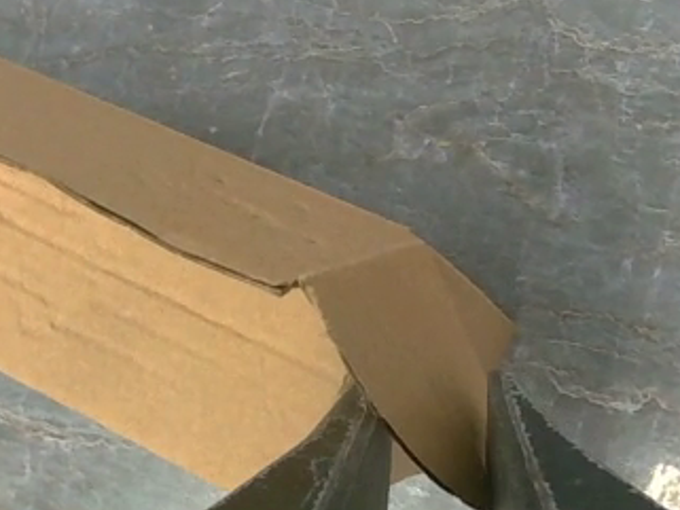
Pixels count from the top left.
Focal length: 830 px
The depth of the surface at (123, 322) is 7.0 in.
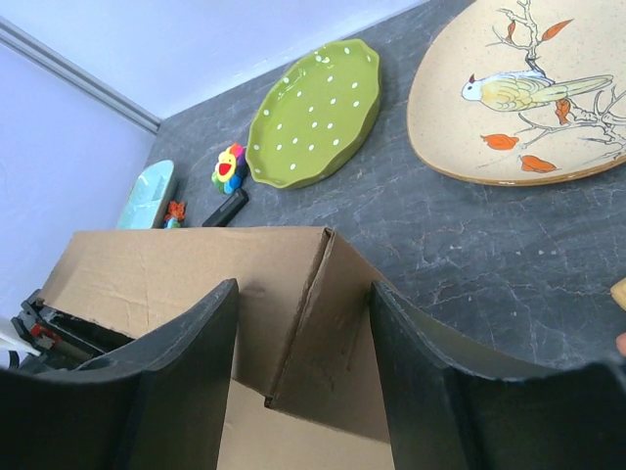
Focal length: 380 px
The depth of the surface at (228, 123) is 23.6 in.
